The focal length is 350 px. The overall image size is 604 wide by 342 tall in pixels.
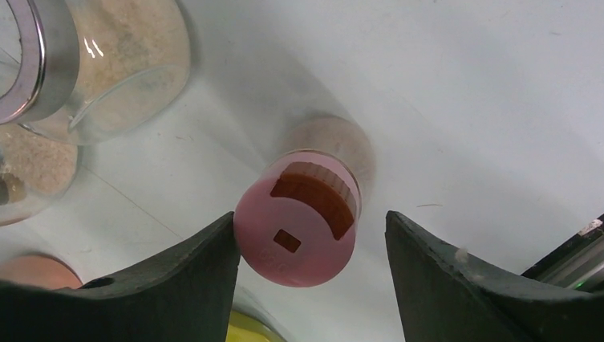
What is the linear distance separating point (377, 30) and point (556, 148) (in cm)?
12.8

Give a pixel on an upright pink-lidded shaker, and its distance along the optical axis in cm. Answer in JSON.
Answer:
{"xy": [297, 228], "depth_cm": 12.8}

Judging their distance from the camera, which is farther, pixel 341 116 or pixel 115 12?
pixel 341 116

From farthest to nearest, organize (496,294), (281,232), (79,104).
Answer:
(79,104)
(281,232)
(496,294)

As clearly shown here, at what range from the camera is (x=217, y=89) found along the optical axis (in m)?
0.229

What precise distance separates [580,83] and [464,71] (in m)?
0.064

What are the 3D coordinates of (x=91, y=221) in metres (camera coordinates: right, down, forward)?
(-0.166, 0.040, 0.276)

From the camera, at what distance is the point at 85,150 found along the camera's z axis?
260 millimetres

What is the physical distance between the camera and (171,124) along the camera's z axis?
24.2cm

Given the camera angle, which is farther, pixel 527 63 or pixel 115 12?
pixel 527 63

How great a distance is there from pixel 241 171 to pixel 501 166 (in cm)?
16.8

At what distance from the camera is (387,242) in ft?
0.485

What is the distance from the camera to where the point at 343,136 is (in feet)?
0.725

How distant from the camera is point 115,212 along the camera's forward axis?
0.270m

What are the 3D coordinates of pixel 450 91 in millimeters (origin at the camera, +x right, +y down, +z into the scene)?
(88, -47, 202)

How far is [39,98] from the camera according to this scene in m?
0.140

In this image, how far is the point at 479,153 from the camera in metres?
0.208

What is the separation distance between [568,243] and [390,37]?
0.570 feet
